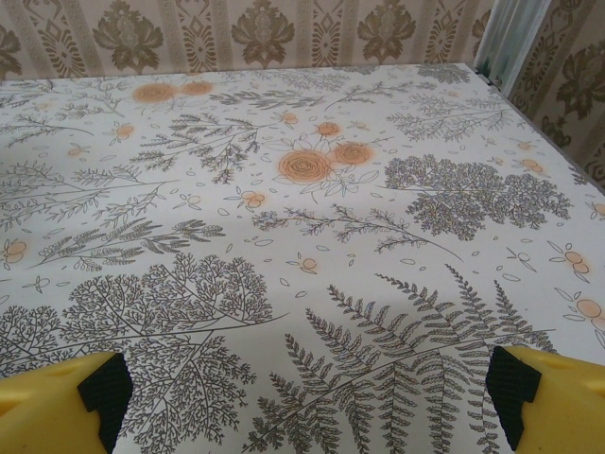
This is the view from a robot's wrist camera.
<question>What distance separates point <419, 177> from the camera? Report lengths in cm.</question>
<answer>Around 27.5 centimeters.</answer>
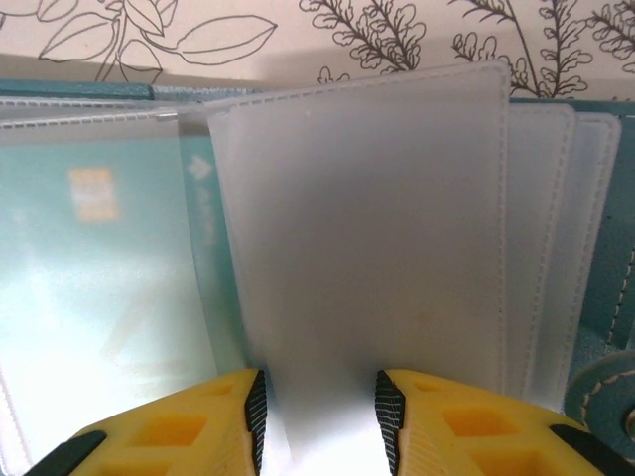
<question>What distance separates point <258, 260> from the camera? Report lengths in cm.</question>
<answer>Around 7.7 centimeters.</answer>
